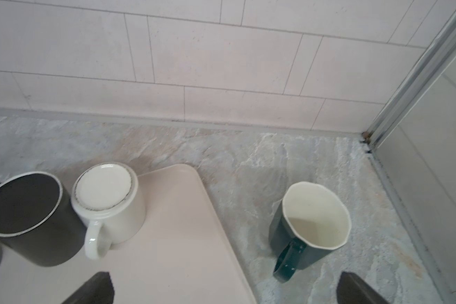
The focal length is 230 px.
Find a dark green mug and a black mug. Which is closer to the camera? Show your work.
Dark green mug: at (312, 217), depth ≈ 30.3 cm
Black mug: at (30, 217), depth ≈ 26.0 cm
Depths: 26.0 < 30.3
Answer: black mug
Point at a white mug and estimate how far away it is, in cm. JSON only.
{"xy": [110, 206], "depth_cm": 29.2}
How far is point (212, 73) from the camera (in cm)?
47.1
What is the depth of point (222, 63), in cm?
45.5
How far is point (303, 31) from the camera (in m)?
0.415
